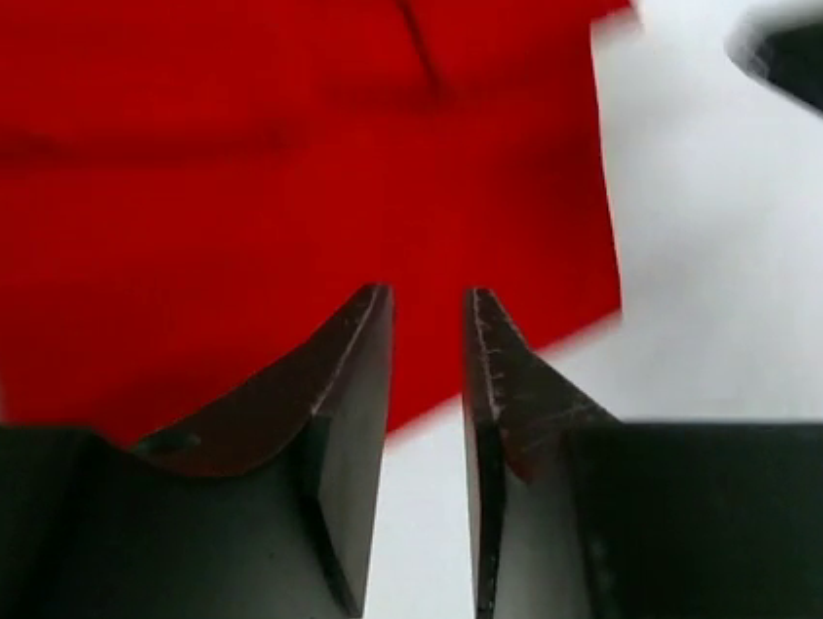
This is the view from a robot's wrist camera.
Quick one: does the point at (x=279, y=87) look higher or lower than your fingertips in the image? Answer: higher
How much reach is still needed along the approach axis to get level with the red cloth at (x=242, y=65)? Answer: 10.3 cm
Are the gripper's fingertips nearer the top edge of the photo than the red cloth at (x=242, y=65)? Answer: no
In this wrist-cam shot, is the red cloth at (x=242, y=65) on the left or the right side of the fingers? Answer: left
